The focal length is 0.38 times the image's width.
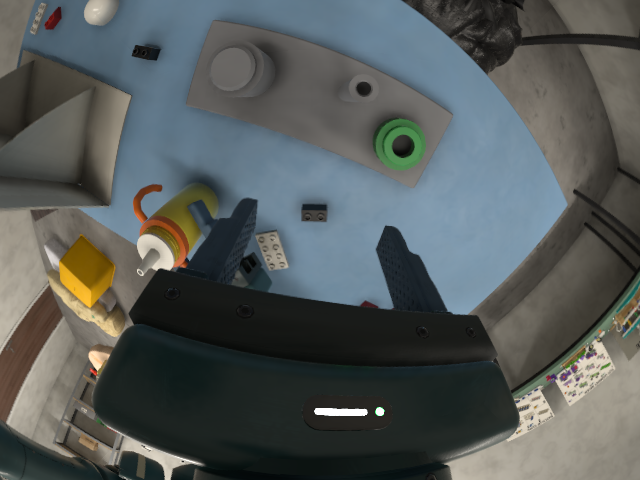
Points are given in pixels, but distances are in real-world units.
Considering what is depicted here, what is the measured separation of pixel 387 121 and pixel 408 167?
57 mm

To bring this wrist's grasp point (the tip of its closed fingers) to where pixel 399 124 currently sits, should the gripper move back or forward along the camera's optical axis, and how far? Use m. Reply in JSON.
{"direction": "forward", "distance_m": 0.073}

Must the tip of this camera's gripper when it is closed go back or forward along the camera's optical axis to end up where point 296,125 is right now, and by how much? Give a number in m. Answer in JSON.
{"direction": "forward", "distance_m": 0.092}

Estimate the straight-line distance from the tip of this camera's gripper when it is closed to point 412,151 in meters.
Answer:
0.157

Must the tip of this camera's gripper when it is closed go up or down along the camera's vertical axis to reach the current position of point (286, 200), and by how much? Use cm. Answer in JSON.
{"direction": "up", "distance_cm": 4.1}

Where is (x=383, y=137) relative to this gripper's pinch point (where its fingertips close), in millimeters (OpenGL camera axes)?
(67, 99, -82)

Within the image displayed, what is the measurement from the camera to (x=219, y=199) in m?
0.303

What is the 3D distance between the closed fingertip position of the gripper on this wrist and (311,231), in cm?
17.8

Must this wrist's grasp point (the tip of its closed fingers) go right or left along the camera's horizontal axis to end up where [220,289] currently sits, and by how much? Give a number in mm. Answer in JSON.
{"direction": "left", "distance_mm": 27}

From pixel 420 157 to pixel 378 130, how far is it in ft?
0.184

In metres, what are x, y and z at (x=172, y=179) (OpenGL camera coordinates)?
(-0.203, 0.083, -0.284)

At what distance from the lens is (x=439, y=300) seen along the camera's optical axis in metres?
0.097

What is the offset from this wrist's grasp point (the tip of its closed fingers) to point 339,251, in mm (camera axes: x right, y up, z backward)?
(28, -26, -196)

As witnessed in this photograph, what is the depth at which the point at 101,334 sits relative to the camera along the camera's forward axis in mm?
2032

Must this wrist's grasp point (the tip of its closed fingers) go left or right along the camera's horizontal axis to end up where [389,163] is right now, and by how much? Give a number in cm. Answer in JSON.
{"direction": "right", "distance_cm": 7.6}

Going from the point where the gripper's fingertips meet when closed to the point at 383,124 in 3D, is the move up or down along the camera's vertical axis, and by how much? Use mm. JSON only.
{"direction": "up", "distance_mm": 114}

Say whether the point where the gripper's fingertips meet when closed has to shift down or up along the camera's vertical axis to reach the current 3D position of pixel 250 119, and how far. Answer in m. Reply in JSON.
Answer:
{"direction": "up", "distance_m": 0.125}

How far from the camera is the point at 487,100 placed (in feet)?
0.727

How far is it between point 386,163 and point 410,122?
0.053m

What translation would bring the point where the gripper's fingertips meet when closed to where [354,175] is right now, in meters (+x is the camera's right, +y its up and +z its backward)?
(0.042, 0.069, -0.134)
